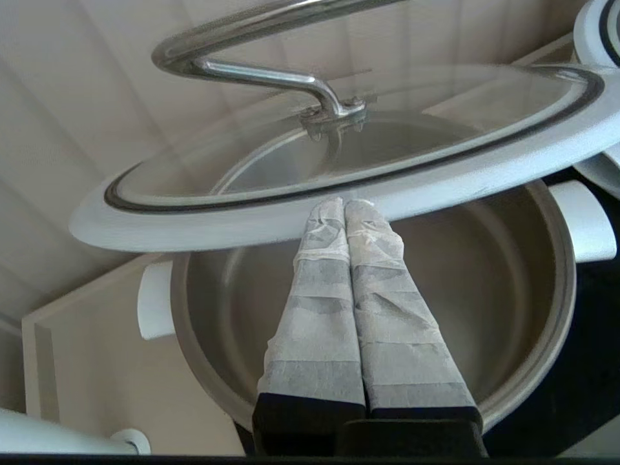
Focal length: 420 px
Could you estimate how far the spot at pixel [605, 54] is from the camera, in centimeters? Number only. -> 40.1
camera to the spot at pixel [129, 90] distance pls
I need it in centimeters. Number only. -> 38.9
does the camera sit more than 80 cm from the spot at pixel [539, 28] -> No.
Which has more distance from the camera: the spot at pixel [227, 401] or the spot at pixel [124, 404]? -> spot at pixel [124, 404]
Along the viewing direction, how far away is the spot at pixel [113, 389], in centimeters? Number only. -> 44.9
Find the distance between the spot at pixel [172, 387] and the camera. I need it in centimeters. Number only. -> 43.4
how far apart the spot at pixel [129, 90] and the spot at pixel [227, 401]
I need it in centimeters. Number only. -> 29.0
